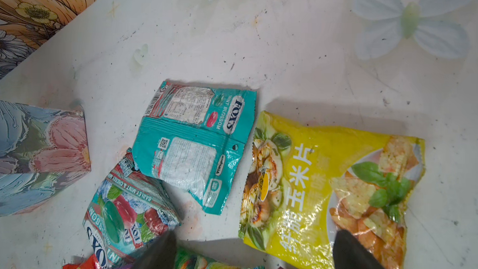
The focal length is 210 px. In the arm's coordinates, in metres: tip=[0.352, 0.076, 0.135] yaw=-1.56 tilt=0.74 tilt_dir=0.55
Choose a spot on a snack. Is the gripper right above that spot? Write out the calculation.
Snack: pixel (331, 179)
Spot straight below the gripper: (303, 200)
Gap right in the image ≈ 0.023 m
Gap up in the image ≈ 0.018 m
Image right, in the arm's axes = (cos(yaw), sin(yaw)) = (cos(-1.56), sin(-1.56)) = (0.011, -1.000)
Image up, in the arm's axes = (-sin(yaw), cos(yaw)) = (1.000, 0.011)
Move = gap right · image right + gap up · image up = 0.023 · (0.011, -1.000) + 0.018 · (1.000, 0.011) = (0.018, -0.023) m
Goal = tip + move = (0.352, 0.076) + (0.018, -0.023) = (0.370, 0.053) m
Length of the move = √(0.018² + (-0.023)²) = 0.029 m
Lined up (within 0.02 m)? 0.029 ≥ 0.02, so no
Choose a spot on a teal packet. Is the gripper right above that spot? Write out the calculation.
Teal packet: pixel (195, 127)
Spot straight below the gripper: (303, 200)
Gap right in the image ≈ -0.119 m
Gap up in the image ≈ 0.063 m
Image right, in the arm's axes = (cos(yaw), sin(yaw)) = (cos(-1.56), sin(-1.56)) = (0.011, -1.000)
Image up, in the arm's axes = (-sin(yaw), cos(yaw)) = (1.000, 0.011)
Move = gap right · image right + gap up · image up = -0.119 · (0.011, -1.000) + 0.063 · (1.000, 0.011) = (0.062, 0.120) m
Goal = tip + move = (0.352, 0.076) + (0.062, 0.120) = (0.414, 0.196) m
Length of the move = √(0.062² + 0.120²) = 0.135 m
Lined up (within 0.02 m)? 0.135 ≥ 0.02, so no
